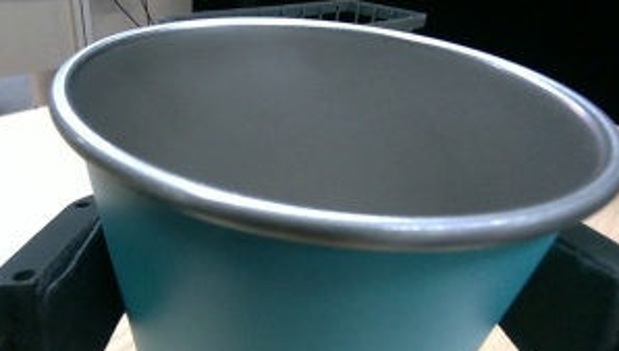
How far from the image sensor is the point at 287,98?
125mm

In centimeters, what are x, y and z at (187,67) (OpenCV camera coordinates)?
(-2.8, -2.5, 10.3)

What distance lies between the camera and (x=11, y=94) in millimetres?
2086

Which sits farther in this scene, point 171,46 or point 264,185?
point 264,185

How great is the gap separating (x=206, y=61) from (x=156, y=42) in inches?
0.61

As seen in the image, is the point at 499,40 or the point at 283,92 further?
the point at 499,40

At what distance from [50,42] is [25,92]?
82.3 centimetres

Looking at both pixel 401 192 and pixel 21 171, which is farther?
pixel 21 171

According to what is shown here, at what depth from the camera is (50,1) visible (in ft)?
4.683

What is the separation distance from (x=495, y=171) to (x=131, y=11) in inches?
71.56

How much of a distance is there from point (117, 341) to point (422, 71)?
0.172 meters

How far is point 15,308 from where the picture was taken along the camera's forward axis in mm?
60

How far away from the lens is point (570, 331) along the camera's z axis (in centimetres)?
7.7

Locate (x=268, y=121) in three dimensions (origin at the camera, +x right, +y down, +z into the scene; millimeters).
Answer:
(-11, -15, 125)

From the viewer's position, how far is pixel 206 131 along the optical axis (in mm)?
112

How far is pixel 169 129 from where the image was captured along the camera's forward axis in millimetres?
100

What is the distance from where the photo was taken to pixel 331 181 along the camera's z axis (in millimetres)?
131

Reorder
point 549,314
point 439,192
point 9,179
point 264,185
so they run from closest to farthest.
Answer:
point 549,314 < point 439,192 < point 264,185 < point 9,179

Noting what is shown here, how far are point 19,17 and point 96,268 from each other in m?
1.666

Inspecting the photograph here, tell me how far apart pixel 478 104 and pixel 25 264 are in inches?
3.57

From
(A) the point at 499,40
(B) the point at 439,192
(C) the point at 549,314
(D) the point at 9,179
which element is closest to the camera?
(C) the point at 549,314

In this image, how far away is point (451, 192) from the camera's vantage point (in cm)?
10.3

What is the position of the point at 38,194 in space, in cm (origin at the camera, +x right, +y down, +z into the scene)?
(-18.0, 1.2, 28.2)
